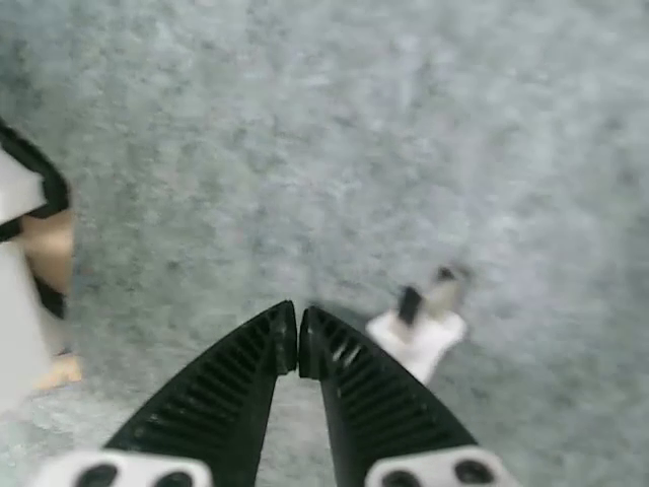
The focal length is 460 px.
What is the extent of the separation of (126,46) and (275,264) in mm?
67

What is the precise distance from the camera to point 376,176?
11.1cm

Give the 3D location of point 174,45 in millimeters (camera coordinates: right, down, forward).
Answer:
(-38, -48, 110)

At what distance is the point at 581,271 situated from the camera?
0.109 meters

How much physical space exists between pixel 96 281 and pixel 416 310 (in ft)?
0.343

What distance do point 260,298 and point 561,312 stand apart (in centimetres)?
8.2

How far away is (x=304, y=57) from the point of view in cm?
10.3

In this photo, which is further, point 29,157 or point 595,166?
point 29,157

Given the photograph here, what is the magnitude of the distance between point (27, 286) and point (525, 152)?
0.438 ft

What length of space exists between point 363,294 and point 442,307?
0.071ft

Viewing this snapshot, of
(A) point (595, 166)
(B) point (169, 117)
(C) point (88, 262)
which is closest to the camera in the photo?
(A) point (595, 166)

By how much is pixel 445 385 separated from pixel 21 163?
5.48 inches

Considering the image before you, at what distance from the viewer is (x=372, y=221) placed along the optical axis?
117 mm

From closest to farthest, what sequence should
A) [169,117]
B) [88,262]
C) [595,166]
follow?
[595,166] → [169,117] → [88,262]

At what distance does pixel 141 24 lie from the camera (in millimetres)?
110

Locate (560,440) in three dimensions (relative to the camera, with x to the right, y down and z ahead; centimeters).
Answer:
(6.5, 5.7, 13.2)

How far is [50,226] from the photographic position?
14.4cm

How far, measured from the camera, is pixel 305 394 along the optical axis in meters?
0.148

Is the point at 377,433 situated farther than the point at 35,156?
No

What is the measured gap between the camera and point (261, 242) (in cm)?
12.8

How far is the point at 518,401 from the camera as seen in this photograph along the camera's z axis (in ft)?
0.426

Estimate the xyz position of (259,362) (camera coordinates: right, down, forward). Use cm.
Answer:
(-1.7, 2.7, 10.4)

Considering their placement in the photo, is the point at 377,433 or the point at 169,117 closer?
the point at 377,433
